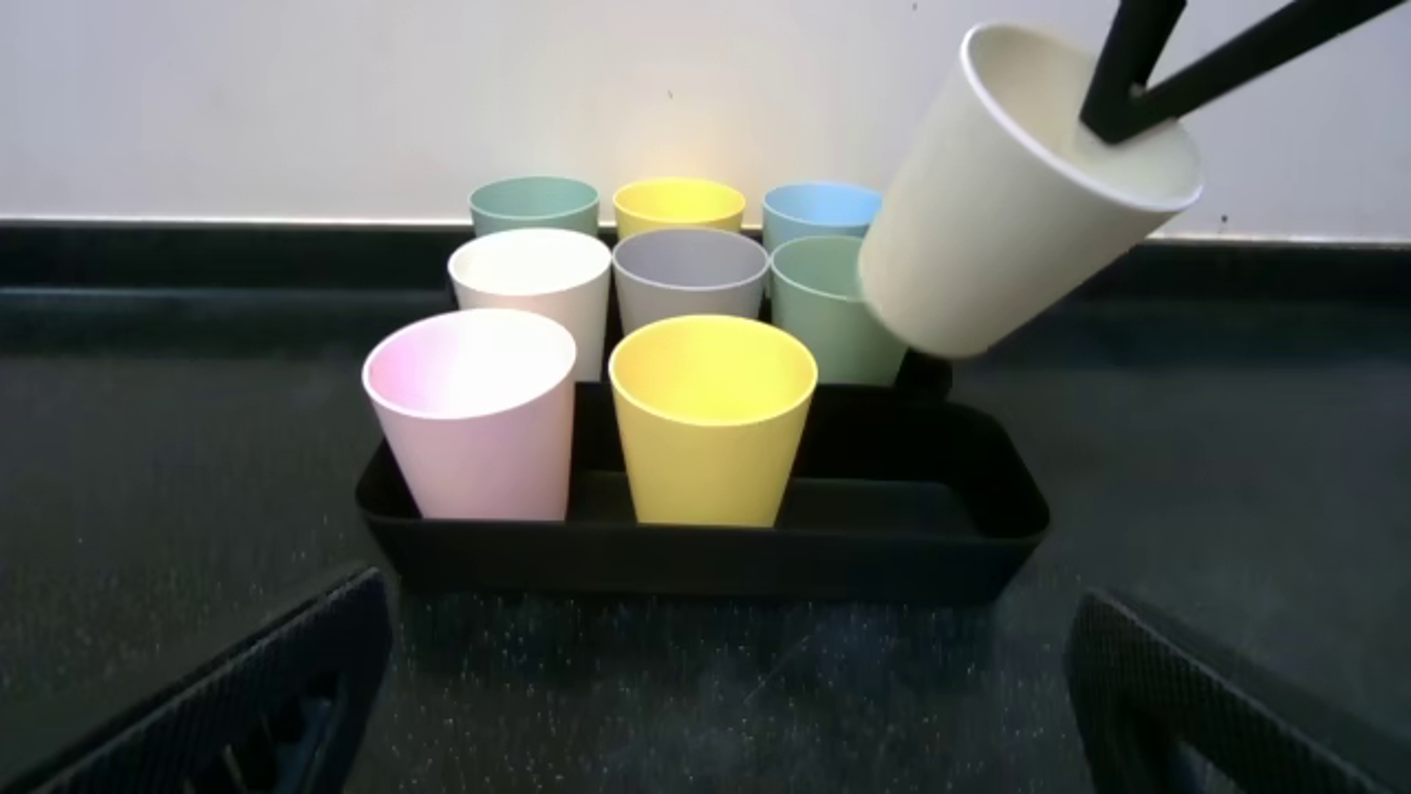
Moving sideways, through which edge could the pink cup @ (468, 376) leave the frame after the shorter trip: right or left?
Left
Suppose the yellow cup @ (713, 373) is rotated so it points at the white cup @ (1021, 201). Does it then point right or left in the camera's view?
Right
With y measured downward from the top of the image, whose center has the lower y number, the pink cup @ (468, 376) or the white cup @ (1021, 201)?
The white cup
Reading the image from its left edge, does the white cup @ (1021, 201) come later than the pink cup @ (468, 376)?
Yes
